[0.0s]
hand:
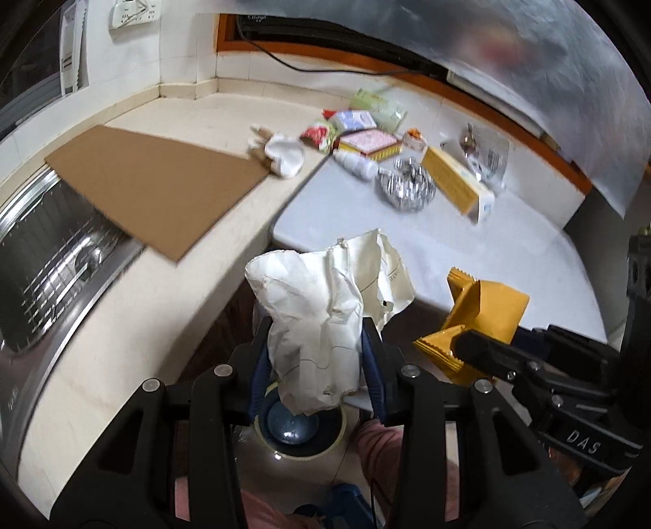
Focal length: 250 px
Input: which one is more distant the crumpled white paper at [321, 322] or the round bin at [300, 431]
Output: round bin
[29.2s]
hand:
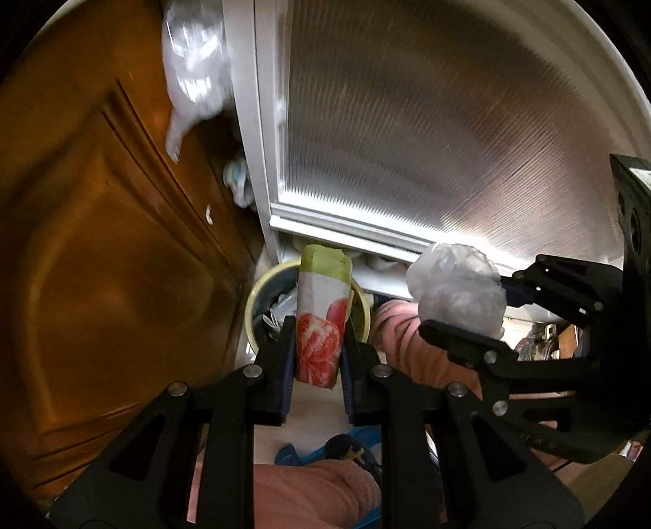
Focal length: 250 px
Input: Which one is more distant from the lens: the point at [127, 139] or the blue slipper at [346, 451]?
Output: blue slipper at [346, 451]
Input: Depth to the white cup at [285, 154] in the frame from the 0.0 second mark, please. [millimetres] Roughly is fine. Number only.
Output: 266
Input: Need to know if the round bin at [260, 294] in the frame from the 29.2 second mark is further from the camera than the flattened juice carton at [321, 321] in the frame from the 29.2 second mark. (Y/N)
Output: Y
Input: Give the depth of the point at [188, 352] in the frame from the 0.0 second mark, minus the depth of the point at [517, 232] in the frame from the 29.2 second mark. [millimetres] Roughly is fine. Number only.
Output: -66
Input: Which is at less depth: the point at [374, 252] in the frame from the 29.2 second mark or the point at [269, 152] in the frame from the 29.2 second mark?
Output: point at [269, 152] in the frame from the 29.2 second mark
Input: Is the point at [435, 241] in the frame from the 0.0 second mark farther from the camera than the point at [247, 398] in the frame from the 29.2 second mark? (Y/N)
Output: Y
